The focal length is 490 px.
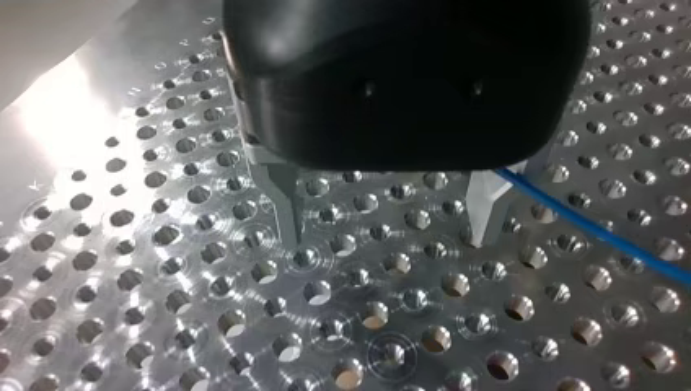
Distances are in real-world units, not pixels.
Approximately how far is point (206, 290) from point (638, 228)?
0.485 feet

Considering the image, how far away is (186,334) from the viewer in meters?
0.156

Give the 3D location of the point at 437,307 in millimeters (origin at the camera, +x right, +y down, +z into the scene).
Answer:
(27, 30, 157)

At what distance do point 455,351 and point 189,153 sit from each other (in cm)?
12.9

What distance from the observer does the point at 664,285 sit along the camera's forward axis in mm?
157

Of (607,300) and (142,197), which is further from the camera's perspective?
(142,197)

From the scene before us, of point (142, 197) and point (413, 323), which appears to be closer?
point (413, 323)

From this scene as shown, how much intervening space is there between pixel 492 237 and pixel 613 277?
39 millimetres

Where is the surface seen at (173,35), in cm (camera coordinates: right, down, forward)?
(-9.0, -8.9, 25.2)

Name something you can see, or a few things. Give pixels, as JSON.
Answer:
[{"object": "cable", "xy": [594, 227]}]

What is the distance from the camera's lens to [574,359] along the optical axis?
0.477 feet

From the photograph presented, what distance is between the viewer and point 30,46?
0.254m

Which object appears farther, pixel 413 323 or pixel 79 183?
pixel 79 183

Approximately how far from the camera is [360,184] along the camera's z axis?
0.616ft

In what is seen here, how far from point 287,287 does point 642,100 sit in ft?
0.542

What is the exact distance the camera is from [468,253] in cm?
16.8

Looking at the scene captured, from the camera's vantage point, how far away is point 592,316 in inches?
6.01

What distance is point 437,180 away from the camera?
18.7 centimetres
